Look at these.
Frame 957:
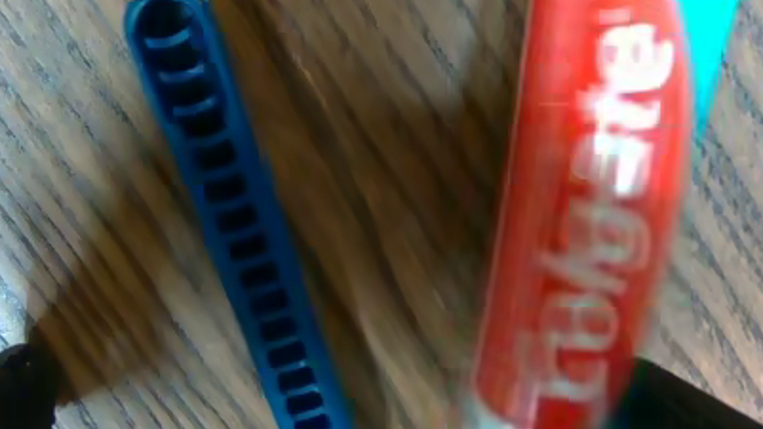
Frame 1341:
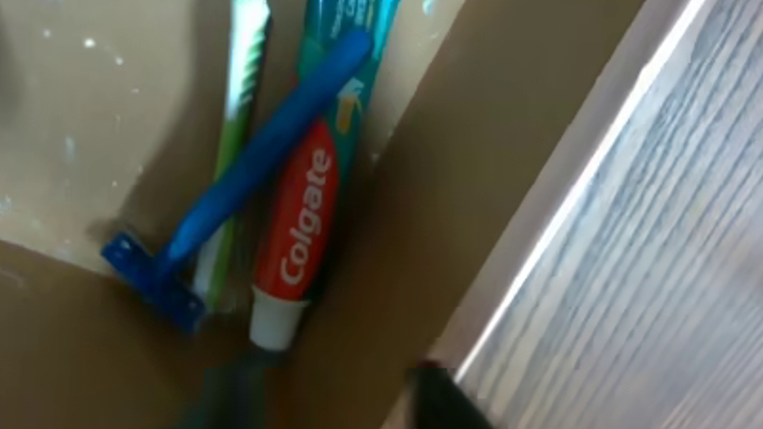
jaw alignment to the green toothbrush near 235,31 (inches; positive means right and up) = -1.0, 1.1
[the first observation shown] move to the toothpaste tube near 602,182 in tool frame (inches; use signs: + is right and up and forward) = 1.4, 1.4, -0.1
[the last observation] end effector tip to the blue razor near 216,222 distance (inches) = 4.2
